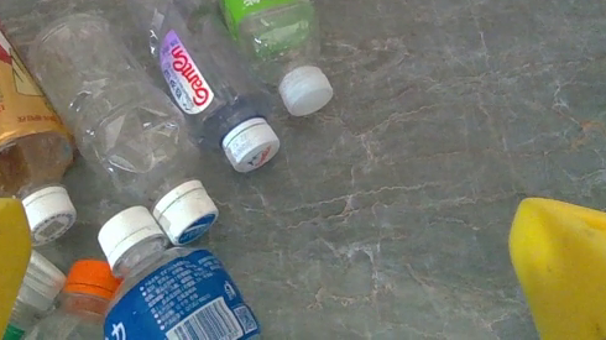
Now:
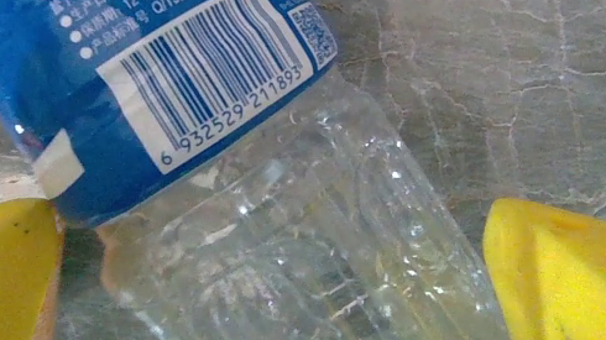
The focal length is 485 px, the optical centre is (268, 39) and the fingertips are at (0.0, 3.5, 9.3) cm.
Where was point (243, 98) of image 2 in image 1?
out of view
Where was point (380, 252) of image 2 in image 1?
out of view
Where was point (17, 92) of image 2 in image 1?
out of view
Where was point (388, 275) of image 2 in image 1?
out of view
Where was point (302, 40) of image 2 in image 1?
[239, 320]
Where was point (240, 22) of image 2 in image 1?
[215, 313]
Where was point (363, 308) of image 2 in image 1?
out of view
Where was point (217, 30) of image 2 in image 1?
[206, 316]
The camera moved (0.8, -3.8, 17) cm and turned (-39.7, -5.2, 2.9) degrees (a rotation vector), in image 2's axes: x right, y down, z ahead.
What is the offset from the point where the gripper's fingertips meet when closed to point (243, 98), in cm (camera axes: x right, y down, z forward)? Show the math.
In image 1: out of view, so can't triangulate
Estimated depth ≈ 7.5 cm
Right of the camera = (x − centre x) × depth / focal length = (243 − 268) × 7.5 / 485 = -0.4 cm
Down from the camera = (y − centre y) × depth / focal length = (98 − 39) × 7.5 / 485 = 0.9 cm
From the fingertips = (right, down, depth) − fingertips = (-0.4, 0.9, 7.5) − (0.0, 3.5, 9.3) = (-0.4, -2.6, -1.8) cm
Between the fingers? no
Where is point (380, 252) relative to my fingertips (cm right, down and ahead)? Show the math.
In image 1: out of view, so can't triangulate
Estimated depth ≈ 11.8 cm
Right of the camera = (x − centre x) × depth / focal length = (380 − 268) × 11.8 / 485 = 2.7 cm
Down from the camera = (y − centre y) × depth / focal length = (252 − 39) × 11.8 / 485 = 5.2 cm
From the fingertips = (right, down, depth) − fingertips = (2.7, 5.2, 11.8) − (0.0, 3.5, 9.3) = (2.7, 1.7, 2.5) cm
Between the fingers? no
